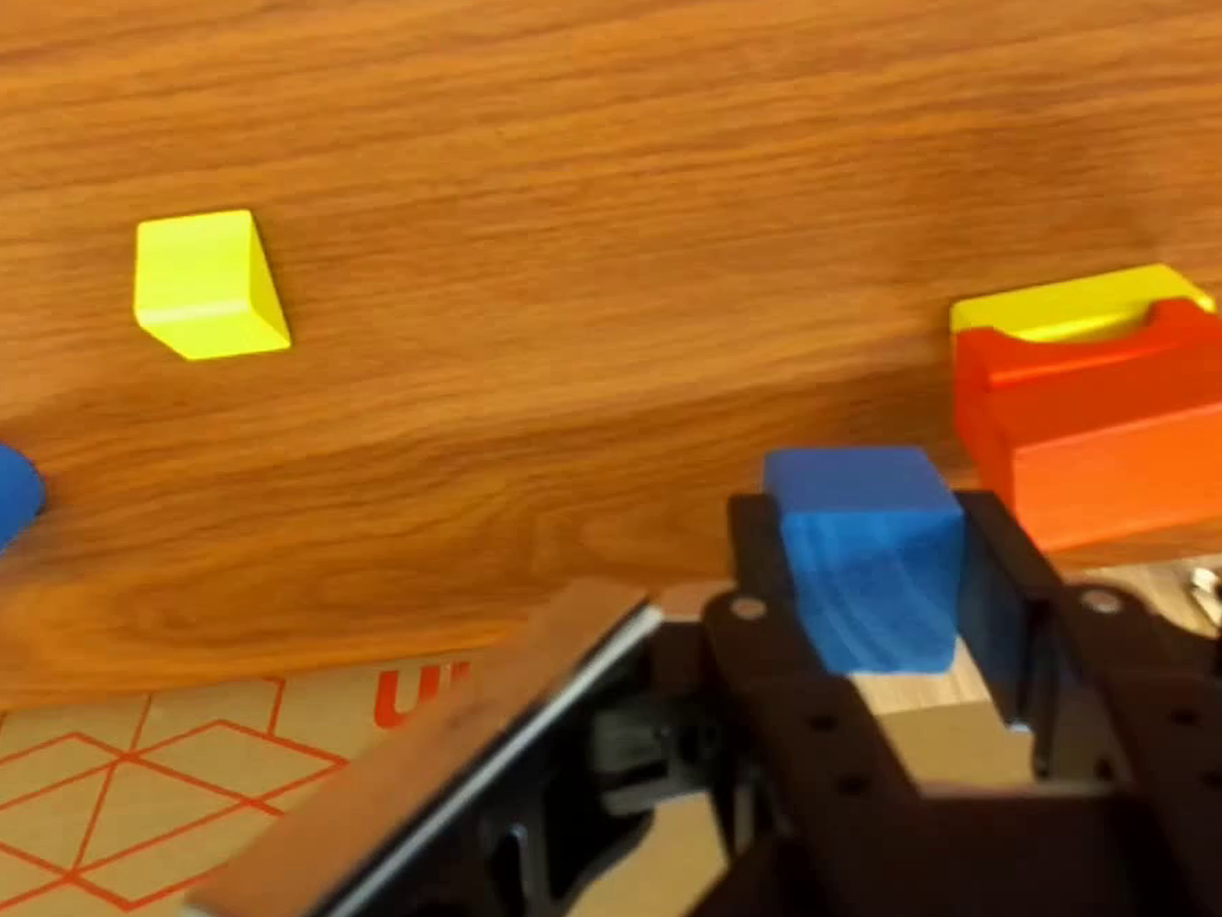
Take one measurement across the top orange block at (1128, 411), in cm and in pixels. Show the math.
Real size ≈ 4.9 cm
Edges: (1118, 332), (1145, 531)
Size in the image = √((1145 − 1118)² + (531 − 332)²) = 201 px
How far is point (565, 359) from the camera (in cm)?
29.0
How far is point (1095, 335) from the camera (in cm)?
26.9
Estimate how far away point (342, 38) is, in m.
0.246
